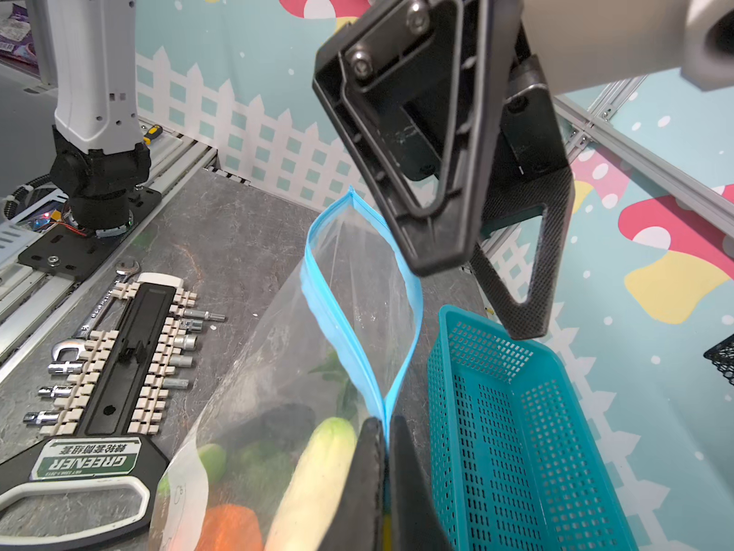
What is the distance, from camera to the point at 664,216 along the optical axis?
47.3cm

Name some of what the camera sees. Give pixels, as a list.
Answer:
- zipper [333,334]

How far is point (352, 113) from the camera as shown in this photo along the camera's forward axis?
0.101 metres

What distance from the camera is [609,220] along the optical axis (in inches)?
21.95

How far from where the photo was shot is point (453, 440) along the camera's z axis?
365mm

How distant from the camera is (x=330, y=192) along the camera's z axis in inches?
30.55

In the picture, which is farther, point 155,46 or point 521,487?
point 155,46

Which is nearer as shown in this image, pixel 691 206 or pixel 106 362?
pixel 106 362

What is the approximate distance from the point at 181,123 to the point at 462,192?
2.595ft

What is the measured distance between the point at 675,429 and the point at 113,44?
77.3 centimetres

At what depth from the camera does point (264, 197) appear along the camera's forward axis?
0.680 metres

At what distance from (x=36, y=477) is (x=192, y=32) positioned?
65.3 cm

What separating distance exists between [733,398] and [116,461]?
2.242 feet

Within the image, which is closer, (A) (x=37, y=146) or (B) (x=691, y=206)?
(B) (x=691, y=206)

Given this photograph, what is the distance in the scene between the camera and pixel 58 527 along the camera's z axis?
285mm

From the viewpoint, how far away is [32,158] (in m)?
0.507

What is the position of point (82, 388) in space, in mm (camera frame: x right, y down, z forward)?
(-293, 109, 342)

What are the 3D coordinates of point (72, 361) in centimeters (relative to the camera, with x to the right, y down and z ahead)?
(-32.1, 8.7, 36.2)
